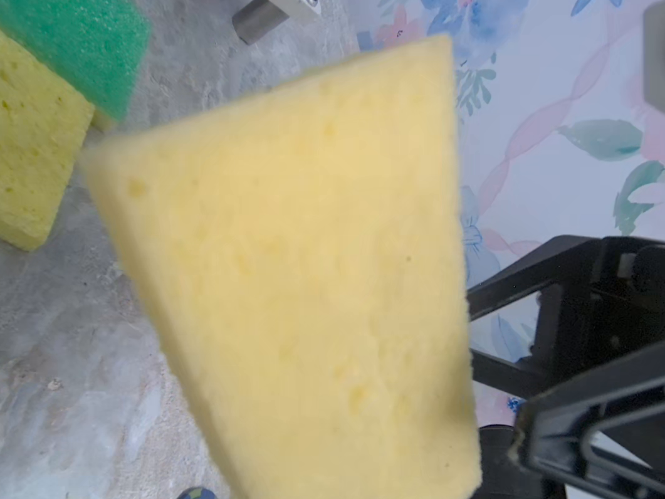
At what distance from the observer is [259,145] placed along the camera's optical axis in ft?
0.212

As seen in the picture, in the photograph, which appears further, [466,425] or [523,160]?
[523,160]

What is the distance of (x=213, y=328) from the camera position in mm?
63

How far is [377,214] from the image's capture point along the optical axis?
0.269 ft

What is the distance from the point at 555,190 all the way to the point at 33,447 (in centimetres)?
64.3

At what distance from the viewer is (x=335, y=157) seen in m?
0.074

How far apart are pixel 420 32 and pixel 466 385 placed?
664 mm

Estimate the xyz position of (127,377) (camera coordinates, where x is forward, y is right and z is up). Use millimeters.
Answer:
(201, -106, -62)

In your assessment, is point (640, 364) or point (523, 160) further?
point (523, 160)

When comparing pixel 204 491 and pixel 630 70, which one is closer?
pixel 204 491

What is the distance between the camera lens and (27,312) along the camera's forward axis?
169mm

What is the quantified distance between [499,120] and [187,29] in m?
0.470

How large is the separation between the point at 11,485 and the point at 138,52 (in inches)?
8.30

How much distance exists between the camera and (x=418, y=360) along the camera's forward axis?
97mm

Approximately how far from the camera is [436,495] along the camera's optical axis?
0.363ft

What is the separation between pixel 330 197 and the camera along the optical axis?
0.074 meters

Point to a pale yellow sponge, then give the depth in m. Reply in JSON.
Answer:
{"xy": [303, 304], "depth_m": 0.074}

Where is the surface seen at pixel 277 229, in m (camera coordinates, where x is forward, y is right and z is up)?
(0.068, -0.009, 0.003)
